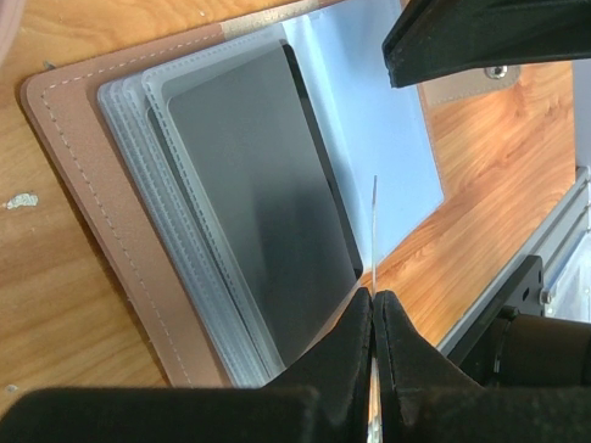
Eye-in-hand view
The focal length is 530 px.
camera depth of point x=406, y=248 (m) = 0.25
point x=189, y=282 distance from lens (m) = 0.14
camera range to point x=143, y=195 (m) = 0.13
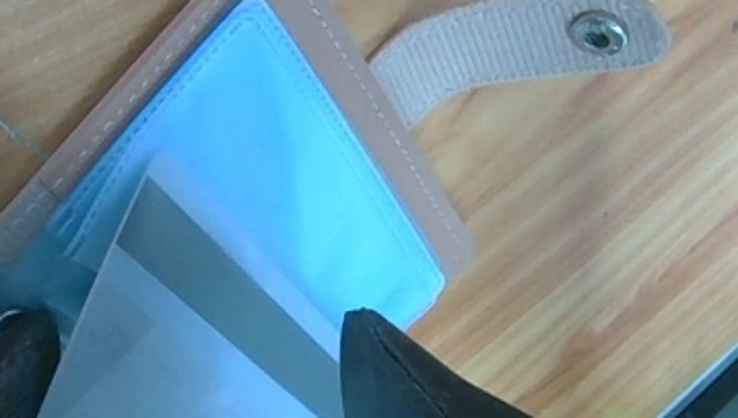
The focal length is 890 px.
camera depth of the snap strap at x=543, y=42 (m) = 0.19
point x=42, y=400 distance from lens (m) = 0.13
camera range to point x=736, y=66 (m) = 0.29
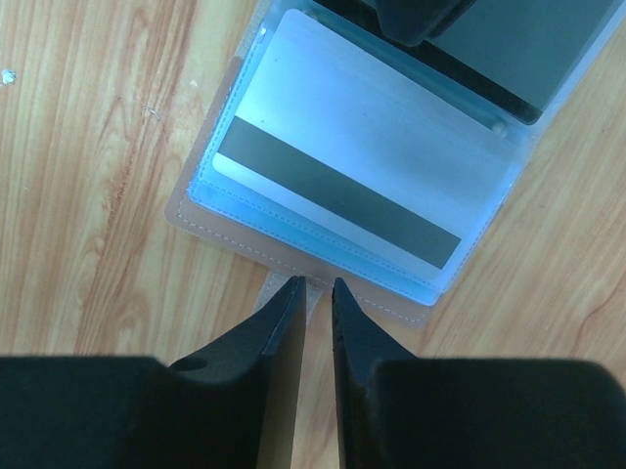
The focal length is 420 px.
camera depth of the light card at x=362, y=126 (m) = 0.13
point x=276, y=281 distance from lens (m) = 0.16
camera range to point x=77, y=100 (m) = 0.14
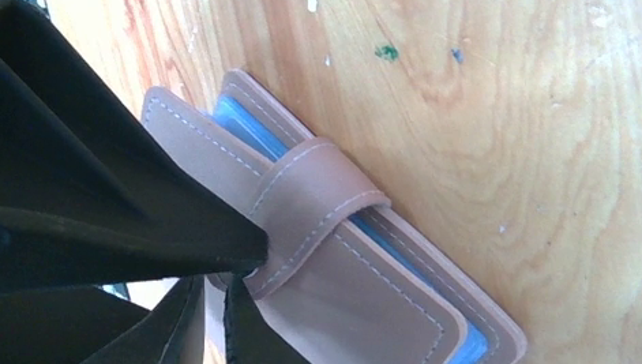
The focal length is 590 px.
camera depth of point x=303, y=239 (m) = 0.14
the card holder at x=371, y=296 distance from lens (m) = 0.13
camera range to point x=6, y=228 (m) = 0.07
